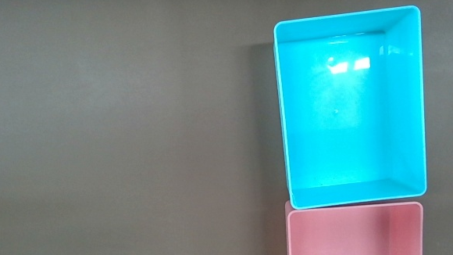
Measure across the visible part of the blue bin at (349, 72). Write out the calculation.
True size: about 32.1 cm
Edge pixels: (345, 14), (363, 201)
Apparent size = sqrt((363 - 345)^2 + (201 - 14)^2) = 188 px
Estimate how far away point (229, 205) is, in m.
0.63
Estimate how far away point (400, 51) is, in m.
0.55
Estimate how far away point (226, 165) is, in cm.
62.4
